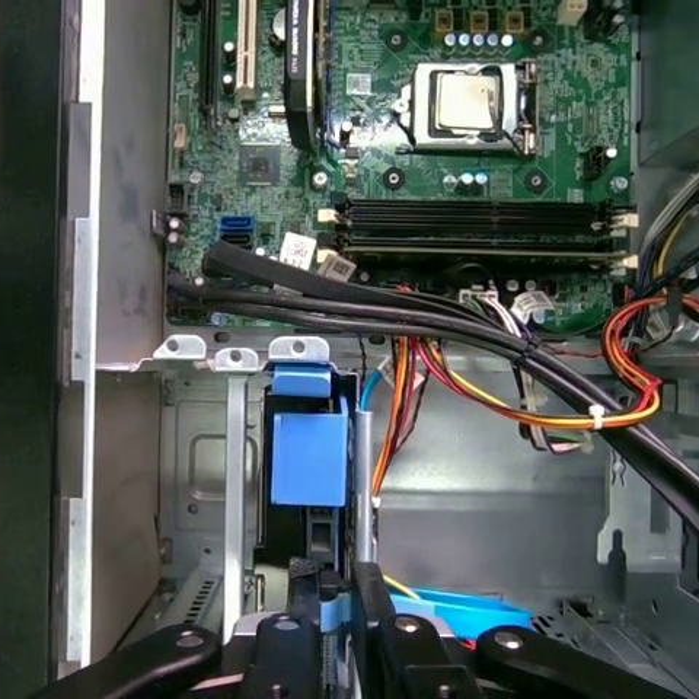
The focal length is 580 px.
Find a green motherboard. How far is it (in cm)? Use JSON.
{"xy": [236, 166], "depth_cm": 30.7}
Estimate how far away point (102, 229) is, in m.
0.218
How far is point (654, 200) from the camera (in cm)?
31.0
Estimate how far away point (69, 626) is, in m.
0.155
